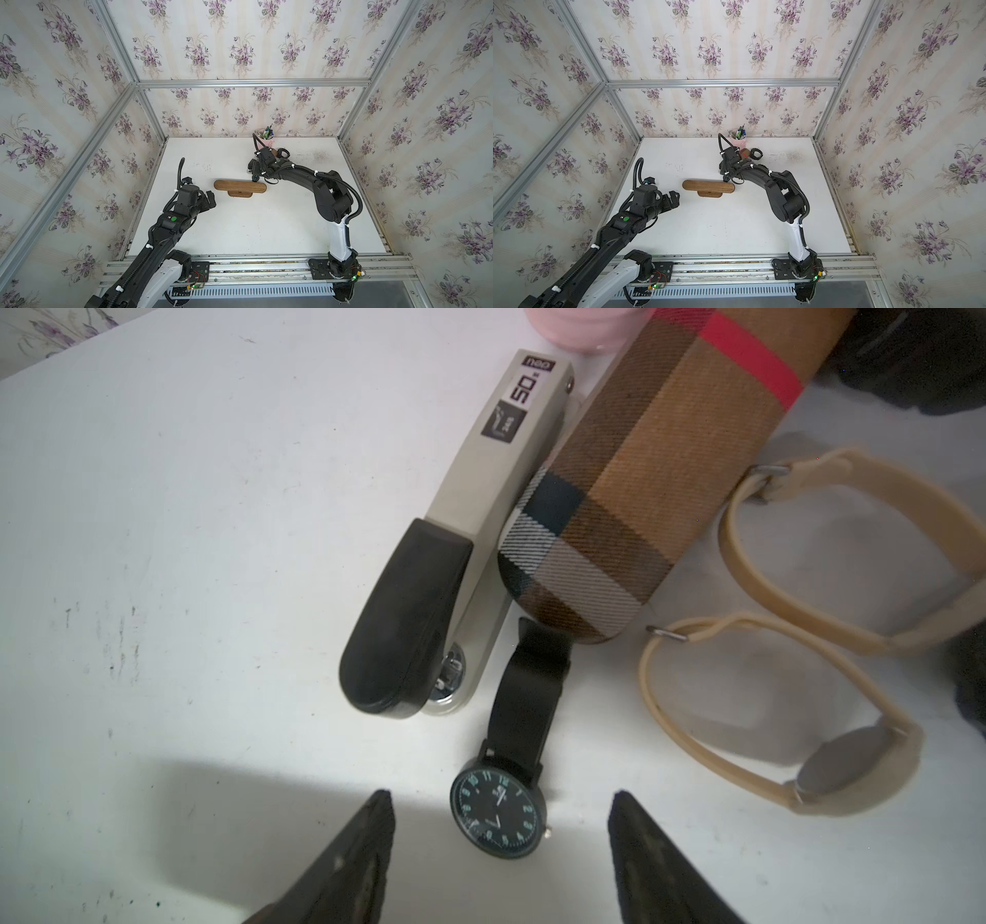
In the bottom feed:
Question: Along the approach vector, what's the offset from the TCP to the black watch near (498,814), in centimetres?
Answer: 3.0

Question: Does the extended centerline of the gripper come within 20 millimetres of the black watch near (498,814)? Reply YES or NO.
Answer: NO

